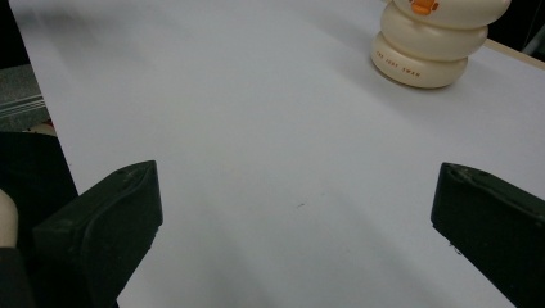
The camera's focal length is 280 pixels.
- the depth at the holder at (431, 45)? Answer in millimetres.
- Roughly 261 mm from the viewpoint.
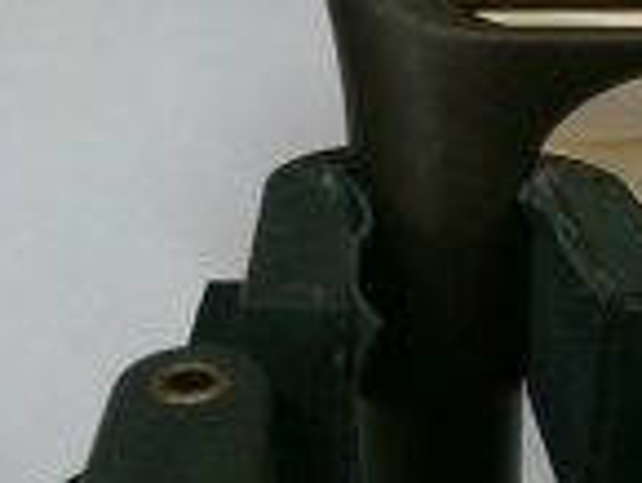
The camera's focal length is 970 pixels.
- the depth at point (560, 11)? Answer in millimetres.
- Roughly 87 mm from the viewpoint.
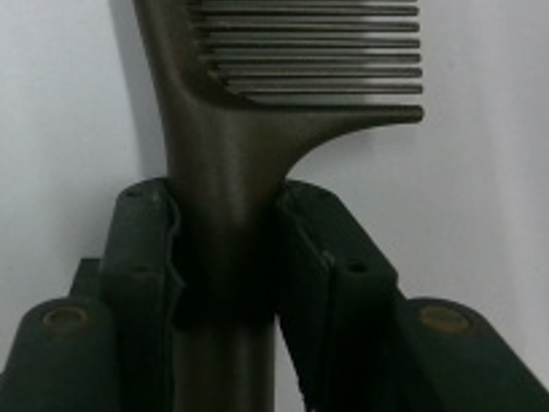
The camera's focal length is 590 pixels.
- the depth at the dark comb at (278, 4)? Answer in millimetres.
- Roughly 85 mm from the viewpoint.
